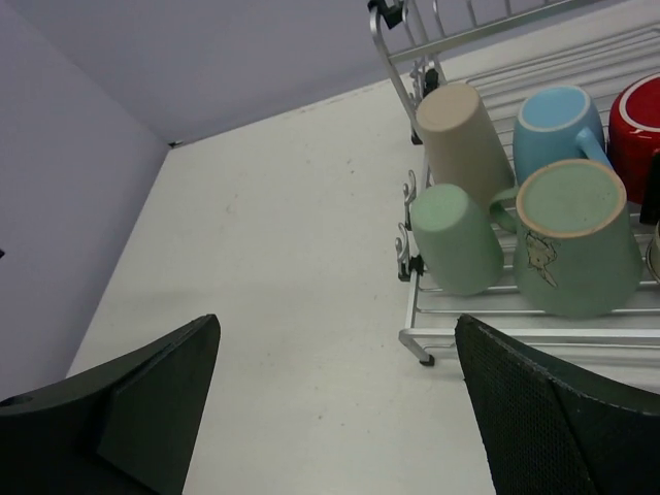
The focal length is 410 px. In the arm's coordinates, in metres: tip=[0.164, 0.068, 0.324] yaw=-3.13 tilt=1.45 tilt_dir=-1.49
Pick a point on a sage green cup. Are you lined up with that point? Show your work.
Sage green cup: pixel (579, 263)
Spot straight below the gripper: (500, 426)
Gap right in the image ~ 0.098 m
Gap up in the image ~ 0.089 m
Image right, in the arm's axes = (cos(yaw), sin(yaw)) = (cos(-3.13), sin(-3.13)) = (-1.000, -0.012)
Image up, in the arm's axes = (-sin(yaw), cos(yaw)) = (0.012, -1.000)
Move = gap right * image right + gap up * image up = 0.098 * (-1.000, -0.012) + 0.089 * (0.012, -1.000) = (-0.097, -0.090) m
New position = tip + move = (0.164, 0.068) + (-0.097, -0.090) = (0.067, -0.022) m
Distance to move = sqrt((-0.097)**2 + (-0.090)**2) = 0.132 m
Lined up (within 0.02 m)? 0.132 >= 0.02, so no
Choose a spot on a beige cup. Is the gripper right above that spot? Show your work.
Beige cup: pixel (466, 154)
Spot straight below the gripper: (500, 426)
Gap right in the image ~ 0.039 m (as if seen from straight overhead; perspective puts the point's pixel left of the landing spot)
Gap up in the image ~ 0.220 m
Image right, in the arm's axes = (cos(yaw), sin(yaw)) = (cos(-3.13), sin(-3.13)) = (-1.000, -0.012)
Image up, in the arm's axes = (-sin(yaw), cos(yaw)) = (0.012, -1.000)
Move = gap right * image right + gap up * image up = 0.039 * (-1.000, -0.012) + 0.220 * (0.012, -1.000) = (-0.036, -0.220) m
New position = tip + move = (0.164, 0.068) + (-0.036, -0.220) = (0.128, -0.152) m
Distance to move = sqrt((-0.036)**2 + (-0.220)**2) = 0.223 m
Lined up (within 0.02 m)? 0.223 >= 0.02, so no
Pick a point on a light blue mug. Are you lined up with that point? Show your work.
Light blue mug: pixel (558, 128)
Spot straight below the gripper: (500, 426)
Gap right in the image ~ 0.115 m
Gap up in the image ~ 0.205 m
Image right, in the arm's axes = (cos(yaw), sin(yaw)) = (cos(-3.13), sin(-3.13)) = (-1.000, -0.012)
Image up, in the arm's axes = (-sin(yaw), cos(yaw)) = (0.012, -1.000)
Move = gap right * image right + gap up * image up = 0.115 * (-1.000, -0.012) + 0.205 * (0.012, -1.000) = (-0.113, -0.206) m
New position = tip + move = (0.164, 0.068) + (-0.113, -0.206) = (0.051, -0.138) m
Distance to move = sqrt((-0.113)**2 + (-0.206)**2) = 0.235 m
Lined up (within 0.02 m)? 0.235 >= 0.02, so no
